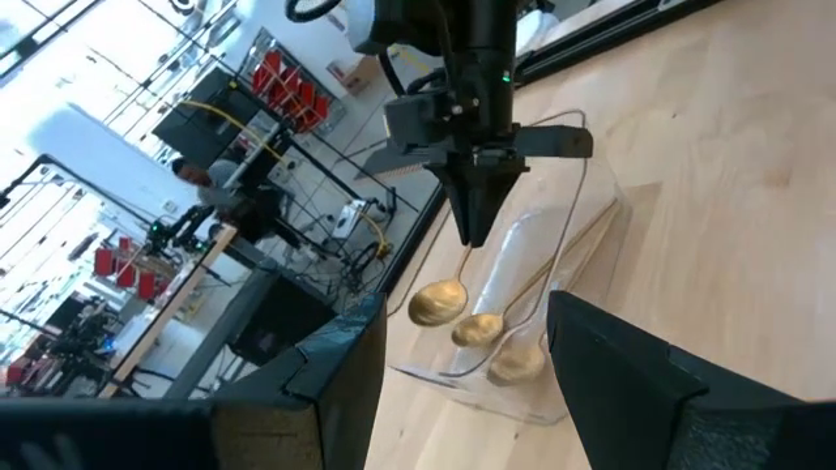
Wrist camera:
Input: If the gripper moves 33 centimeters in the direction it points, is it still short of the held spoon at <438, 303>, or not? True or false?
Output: False
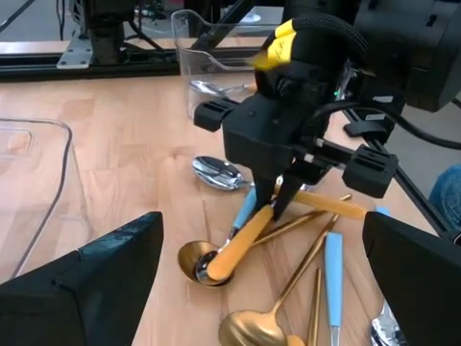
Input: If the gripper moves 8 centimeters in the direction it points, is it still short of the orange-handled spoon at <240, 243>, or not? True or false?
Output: True
